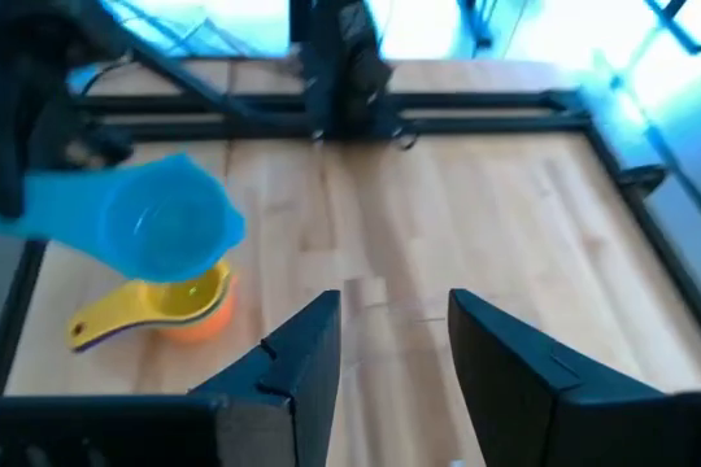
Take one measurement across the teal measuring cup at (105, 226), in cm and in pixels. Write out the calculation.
Actual size ≈ 10.5 cm
Endpoints: (26, 237), (236, 210)
Size in the image = sqrt((236 - 26)^2 + (237 - 210)^2) = 212 px
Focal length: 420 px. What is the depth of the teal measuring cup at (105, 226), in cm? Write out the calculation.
Depth = focal length * actual size / size in the image = 420 * 10.5 / 212 = 20.8 cm
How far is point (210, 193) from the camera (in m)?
0.227
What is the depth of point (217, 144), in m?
0.560
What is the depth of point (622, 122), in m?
0.669
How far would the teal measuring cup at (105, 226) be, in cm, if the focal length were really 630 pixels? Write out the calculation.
Depth = focal length * actual size / size in the image = 630 * 10.5 / 212 = 31.2 cm
